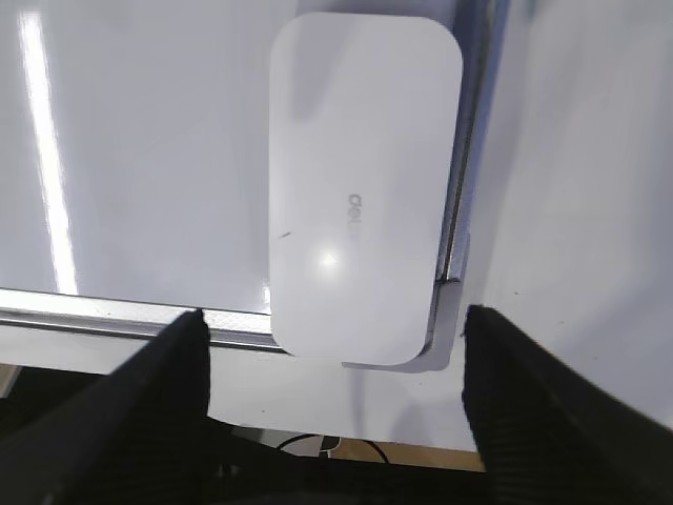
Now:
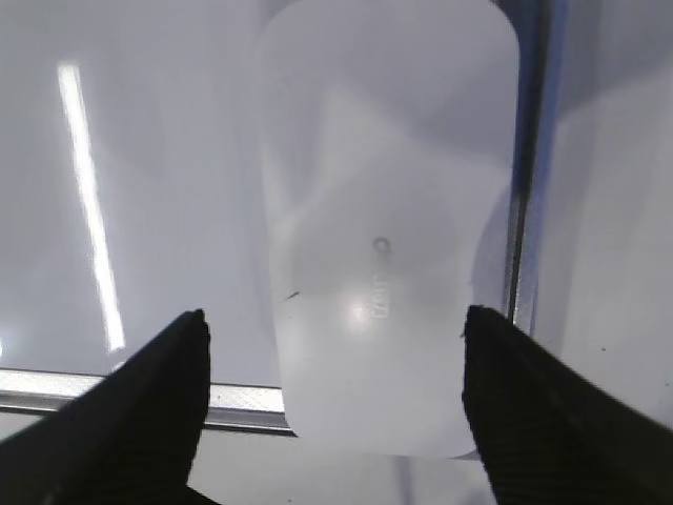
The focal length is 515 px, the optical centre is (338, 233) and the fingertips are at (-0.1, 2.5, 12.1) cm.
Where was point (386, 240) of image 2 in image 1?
[359, 196]
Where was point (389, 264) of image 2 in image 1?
[360, 215]
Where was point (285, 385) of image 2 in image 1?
[274, 312]
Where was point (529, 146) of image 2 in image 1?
[468, 133]
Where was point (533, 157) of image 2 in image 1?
[470, 141]
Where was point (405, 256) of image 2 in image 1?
[374, 211]
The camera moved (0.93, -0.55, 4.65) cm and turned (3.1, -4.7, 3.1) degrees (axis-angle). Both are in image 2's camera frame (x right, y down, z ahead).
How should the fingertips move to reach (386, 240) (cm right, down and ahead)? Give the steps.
Same point in image 1: (359, 196)
Lens distortion: small
Without the rotation = (359, 196) rotated by (-3.1, 4.7, -3.1) degrees = (400, 222)
Disparity in y = 222 − 240 = -18 px
Pixels from centre = 222 − 233 = -11 px
Depth = (focal length × move down − pixels from centre × move ahead) / disparity = (515 × (-0.55) − (-11) × 4.65) / (-18) = (-283.25 − (-51.15)) / (-18) = -232.1 / (-18) = 12.9 cm
Right of the camera = (x − centre x) × depth / focal length = (386 − 338) × 12.9 / 515 = 1.2 cm
Down from the camera = (y − centre y) × depth / focal length = (240 − 233) × 12.9 / 515 = 0.2 cm
Offset = (right, down, depth) − fingertips = (1.2, 0.2, 12.9) − (-0.1, 2.5, 12.1) = (1.3, -2.3, 0.8) cm
If I closed now, would that point be between the fingertips? no
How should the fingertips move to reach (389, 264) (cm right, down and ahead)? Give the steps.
Same point in image 1: (360, 215)
Lens distortion: small
Without the rotation = (360, 215) rotated by (-3.1, 4.7, -3.1) degrees = (402, 241)
Disparity in y = 241 − 264 = -23 px
Pixels from centre = 241 − 233 = 8 px
Depth = (focal length × move down − pixels from centre × move ahead) / disparity = (515 × (-0.55) − 8 × 4.65) / (-23) = (-283.25 − 37.2) / (-23) = -320.45 / (-23) = 13.9 cm
Right of the camera = (x − centre x) × depth / focal length = (389 − 338) × 13.9 / 515 = 1.4 cm
Down from the camera = (y − centre y) × depth / focal length = (264 − 233) × 13.9 / 515 = 0.8 cm
Offset = (right, down, depth) − fingertips = (1.4, 0.8, 13.9) − (-0.1, 2.5, 12.1) = (1.5, -1.7, 1.8) cm
If I closed now, would that point be between the fingertips? no
